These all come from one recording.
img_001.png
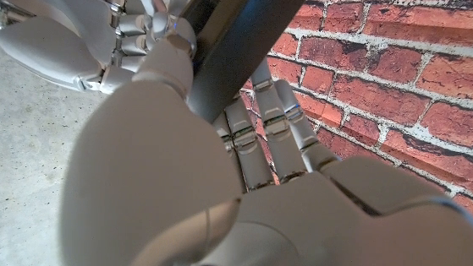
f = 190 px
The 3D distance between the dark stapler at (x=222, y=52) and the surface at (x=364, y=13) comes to 0.467 m.
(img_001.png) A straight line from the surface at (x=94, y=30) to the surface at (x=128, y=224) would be 0.216 m long.
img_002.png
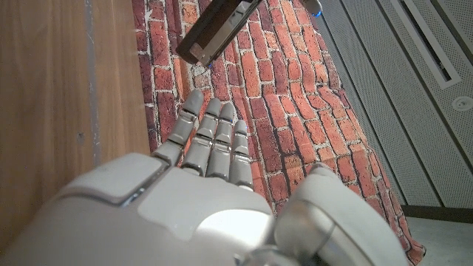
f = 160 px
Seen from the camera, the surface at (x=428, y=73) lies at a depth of 0.963 m.
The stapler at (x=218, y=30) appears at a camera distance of 0.166 m.
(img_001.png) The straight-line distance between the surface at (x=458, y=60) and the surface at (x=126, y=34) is 0.514 m.
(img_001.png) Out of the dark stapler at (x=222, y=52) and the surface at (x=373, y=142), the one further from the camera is the surface at (x=373, y=142).
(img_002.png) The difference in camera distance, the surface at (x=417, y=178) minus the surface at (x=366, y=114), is -0.232 m.
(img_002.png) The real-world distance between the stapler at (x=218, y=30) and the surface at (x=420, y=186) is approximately 1.593 m.
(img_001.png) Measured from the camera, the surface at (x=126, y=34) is 0.207 m away.
